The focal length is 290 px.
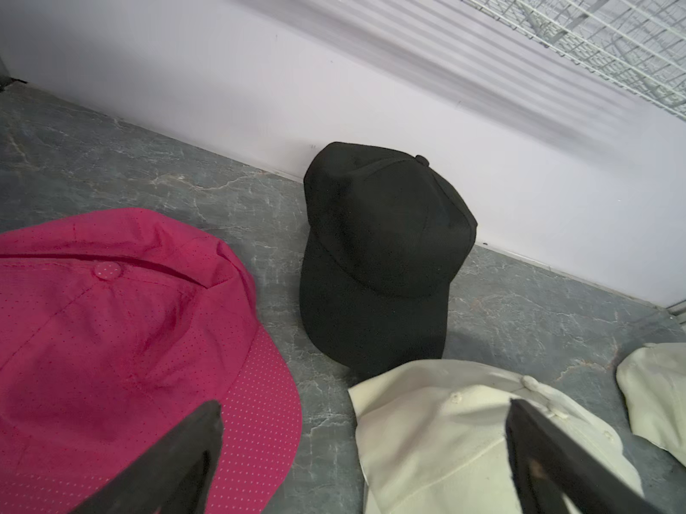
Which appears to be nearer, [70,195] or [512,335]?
[70,195]

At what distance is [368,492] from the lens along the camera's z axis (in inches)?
9.29

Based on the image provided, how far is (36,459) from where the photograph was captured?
0.630 feet

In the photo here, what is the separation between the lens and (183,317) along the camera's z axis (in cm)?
25.0

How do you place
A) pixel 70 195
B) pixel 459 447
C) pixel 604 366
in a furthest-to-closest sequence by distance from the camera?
1. pixel 604 366
2. pixel 70 195
3. pixel 459 447

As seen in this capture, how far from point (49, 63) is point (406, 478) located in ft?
1.941

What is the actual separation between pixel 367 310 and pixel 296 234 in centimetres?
13.3

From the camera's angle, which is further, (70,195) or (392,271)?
(70,195)

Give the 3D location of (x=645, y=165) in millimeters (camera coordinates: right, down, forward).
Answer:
(416, -118, 374)

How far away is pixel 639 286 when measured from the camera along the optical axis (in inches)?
20.73

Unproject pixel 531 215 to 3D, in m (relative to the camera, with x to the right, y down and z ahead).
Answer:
(0.303, -0.062, 0.448)

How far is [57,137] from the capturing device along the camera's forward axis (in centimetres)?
34.3

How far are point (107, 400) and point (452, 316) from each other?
343 mm

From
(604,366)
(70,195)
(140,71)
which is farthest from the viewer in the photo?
(604,366)

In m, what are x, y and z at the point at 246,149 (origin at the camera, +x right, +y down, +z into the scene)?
(-0.138, -0.147, 0.425)

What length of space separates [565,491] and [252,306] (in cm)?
25.9

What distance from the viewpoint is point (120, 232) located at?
249mm

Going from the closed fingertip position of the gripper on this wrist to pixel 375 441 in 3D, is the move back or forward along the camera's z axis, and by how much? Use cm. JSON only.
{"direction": "forward", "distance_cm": 14.2}

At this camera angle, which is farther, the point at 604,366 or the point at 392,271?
the point at 604,366

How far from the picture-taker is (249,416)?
0.783 ft

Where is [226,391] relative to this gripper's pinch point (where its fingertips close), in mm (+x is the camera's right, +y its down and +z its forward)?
(-98, 51, 142)

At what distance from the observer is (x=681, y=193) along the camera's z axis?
1.283ft

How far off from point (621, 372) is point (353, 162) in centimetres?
47.6

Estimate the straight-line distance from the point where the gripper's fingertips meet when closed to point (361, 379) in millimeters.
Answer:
191

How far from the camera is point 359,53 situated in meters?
0.332

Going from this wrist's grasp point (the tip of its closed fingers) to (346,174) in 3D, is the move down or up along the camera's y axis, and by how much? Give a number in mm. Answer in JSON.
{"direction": "up", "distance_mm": 123}

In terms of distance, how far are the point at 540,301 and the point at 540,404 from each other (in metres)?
0.272
